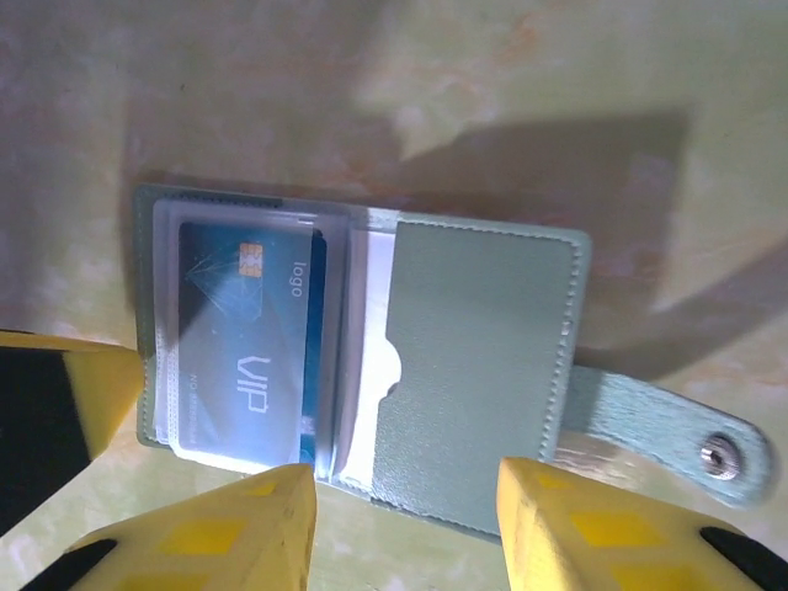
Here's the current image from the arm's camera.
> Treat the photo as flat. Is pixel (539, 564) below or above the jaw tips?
Below
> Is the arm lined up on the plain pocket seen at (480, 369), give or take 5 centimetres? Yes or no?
Yes
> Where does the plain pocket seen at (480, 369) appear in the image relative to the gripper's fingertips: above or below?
Above
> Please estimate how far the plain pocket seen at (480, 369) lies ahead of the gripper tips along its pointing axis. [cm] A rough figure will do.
Approximately 6 centimetres
